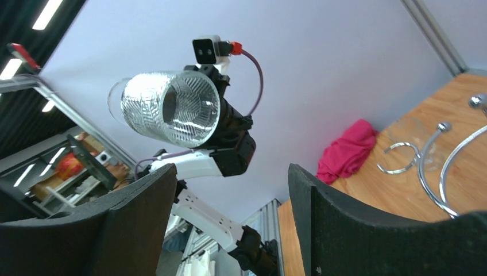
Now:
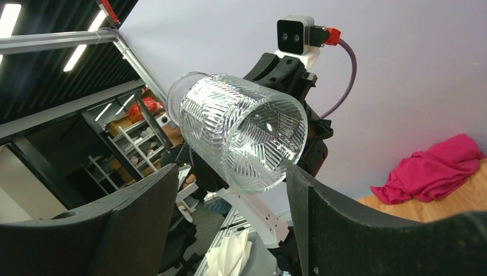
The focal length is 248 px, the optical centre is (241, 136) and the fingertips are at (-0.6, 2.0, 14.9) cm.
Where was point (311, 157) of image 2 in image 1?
[242, 148]
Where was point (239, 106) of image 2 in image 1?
[166, 82]
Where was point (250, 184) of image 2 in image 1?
[188, 142]
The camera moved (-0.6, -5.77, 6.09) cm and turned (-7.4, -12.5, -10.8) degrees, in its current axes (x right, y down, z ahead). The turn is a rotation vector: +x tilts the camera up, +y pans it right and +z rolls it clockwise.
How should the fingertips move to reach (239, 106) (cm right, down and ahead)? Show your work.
Same point in image 1: (166, 82)
Lens distortion: small
Without the rotation = (166, 82) rotated by (7.4, 12.5, 10.8) degrees = (235, 42)
Parallax in y = 42 - 106 = -64 px
Pixels from centre = 42 - 136 = -94 px
Depth = (focal length · move down - pixels from centre · move ahead) / parallax = (248 · (-5.77) - (-94) · 6.09) / (-64) = (-1430.96 - (-572.46)) / (-64) = -858.5 / (-64) = 13.4 cm
Right of the camera = (x - centre x) · depth / focal length = (239 - 241) · 13.4 / 248 = -0.1 cm
Down from the camera = (y - centre y) · depth / focal length = (106 - 136) · 13.4 / 248 = -1.6 cm
From the fingertips = (right, down, depth) - fingertips = (-0.1, -1.6, 13.4) - (-0.6, 2.0, 14.9) = (0.5, -3.6, -1.5) cm
Between the fingers? no
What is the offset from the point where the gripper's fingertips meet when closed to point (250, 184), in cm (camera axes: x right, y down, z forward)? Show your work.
Same point in image 1: (188, 142)
Lens distortion: small
Without the rotation = (188, 142) rotated by (7.4, 12.5, 10.8) degrees = (245, 105)
Parallax in y = 105 - 184 = -79 px
Pixels from centre = 105 - 136 = -31 px
Depth = (focal length · move down - pixels from centre · move ahead) / parallax = (248 · (-5.77) - (-31) · 6.09) / (-79) = (-1430.96 - (-188.79)) / (-79) = -1242.17 / (-79) = 15.7 cm
Right of the camera = (x - centre x) · depth / focal length = (250 - 241) · 15.7 / 248 = 0.6 cm
Down from the camera = (y - centre y) · depth / focal length = (184 - 136) · 15.7 / 248 = 3.0 cm
From the fingertips = (right, down, depth) - fingertips = (0.6, 3.0, 15.7) - (-0.6, 2.0, 14.9) = (1.2, 1.0, 0.8) cm
Between the fingers? maybe
